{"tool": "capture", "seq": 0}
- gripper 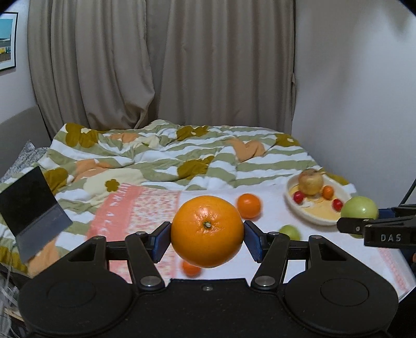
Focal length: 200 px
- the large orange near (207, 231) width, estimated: 5.2 centimetres
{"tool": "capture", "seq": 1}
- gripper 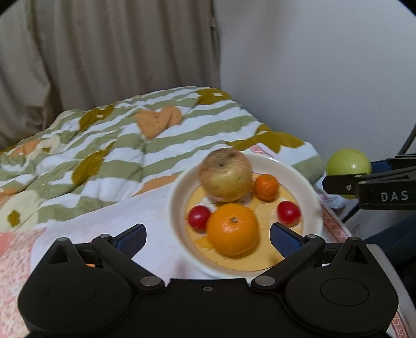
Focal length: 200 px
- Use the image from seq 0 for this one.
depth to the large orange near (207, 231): 12.5 centimetres
